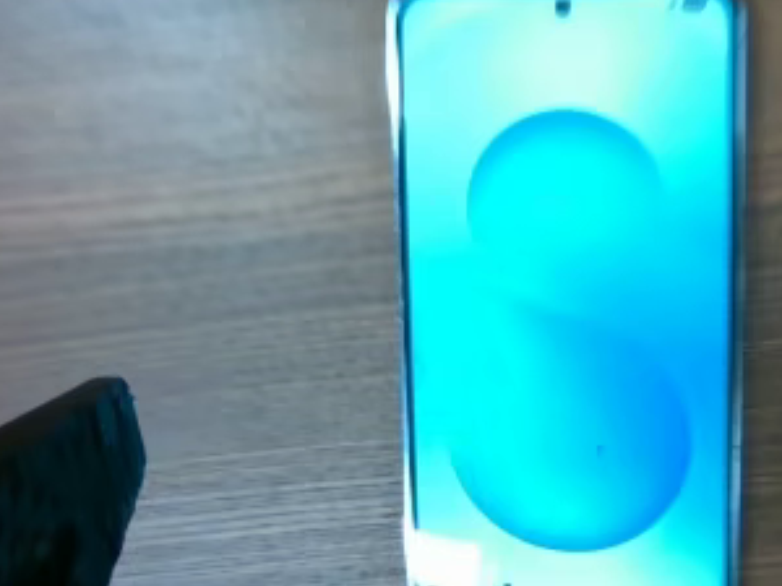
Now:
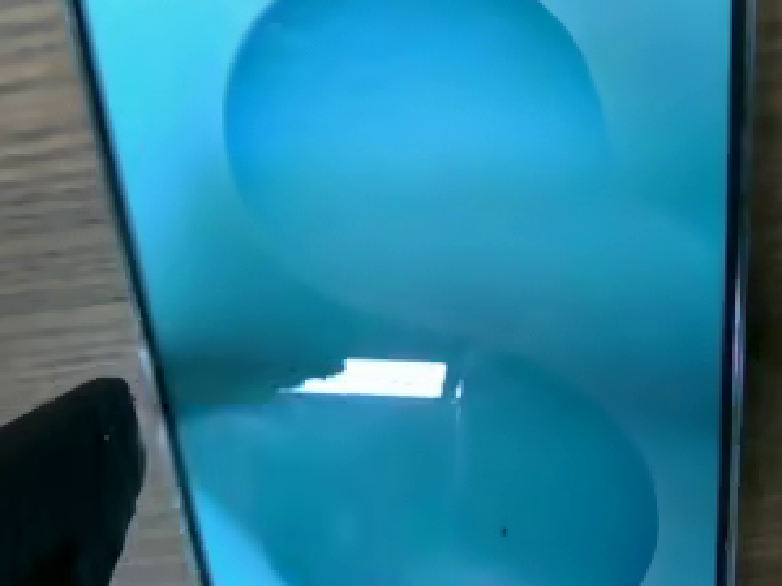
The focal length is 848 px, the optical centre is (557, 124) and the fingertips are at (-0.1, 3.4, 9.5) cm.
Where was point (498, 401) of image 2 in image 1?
[597, 365]
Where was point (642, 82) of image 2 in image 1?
[684, 182]
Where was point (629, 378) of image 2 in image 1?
[673, 353]
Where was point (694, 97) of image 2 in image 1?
[711, 193]
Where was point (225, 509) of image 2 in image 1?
[429, 434]
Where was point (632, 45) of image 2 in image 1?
[679, 162]
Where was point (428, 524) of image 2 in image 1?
[556, 442]
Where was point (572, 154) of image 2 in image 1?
[645, 220]
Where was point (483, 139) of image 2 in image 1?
[599, 210]
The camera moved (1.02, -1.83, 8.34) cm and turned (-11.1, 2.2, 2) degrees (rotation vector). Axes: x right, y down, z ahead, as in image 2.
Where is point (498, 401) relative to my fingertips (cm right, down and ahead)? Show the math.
Same point in image 1: (597, 365)
Lens distortion: small
Corrected for the turn = (597, 365) rotated by (11.1, -2.2, -2) degrees = (569, 194)
Shift in y = 194 - 401 = -207 px
Pixels from centre = 194 - 124 = 70 px
Depth = (focal length * move down - pixels from centre * move ahead) / shift = (848 * (-1.83) - 70 * 8.34) / (-207) = (-1551.84 - 583.8) / (-207) = -2135.64 / (-207) = 10.3 cm
Right of the camera = (x - centre x) * depth / focal length = (498 - 557) * 10.3 / 848 = -0.7 cm
Down from the camera = (y - centre y) * depth / focal length = (401 - 124) * 10.3 / 848 = 3.4 cm
From the fingertips = (right, down, depth) - fingertips = (-0.7, 3.4, 10.3) - (-0.1, 3.4, 9.5) = (-0.6, 0.0, 0.8) cm
Between the fingers? maybe
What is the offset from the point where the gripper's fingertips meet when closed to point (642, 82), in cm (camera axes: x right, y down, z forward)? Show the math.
Same point in image 1: (684, 182)
Lens distortion: small
Corrected for the turn = (684, 182) rotated by (11.1, -2.2, -2) degrees = (651, 13)
Shift in y = 13 - 82 = -69 px
Pixels from centre = 13 - 124 = -111 px
Depth = (focal length * move down - pixels from centre * move ahead) / shift = (848 * (-1.83) - (-111) * 8.34) / (-69) = (-1551.84 - (-925.74)) / (-69) = -626.1 / (-69) = 9.1 cm
Right of the camera = (x - centre x) * depth / focal length = (642 - 557) * 9.1 / 848 = 0.9 cm
Down from the camera = (y - centre y) * depth / focal length = (82 - 124) * 9.1 / 848 = -0.5 cm
From the fingertips = (right, down, depth) - fingertips = (0.9, -0.5, 9.1) - (-0.1, 3.4, 9.5) = (1.0, -3.9, -0.4) cm
Between the fingers? no
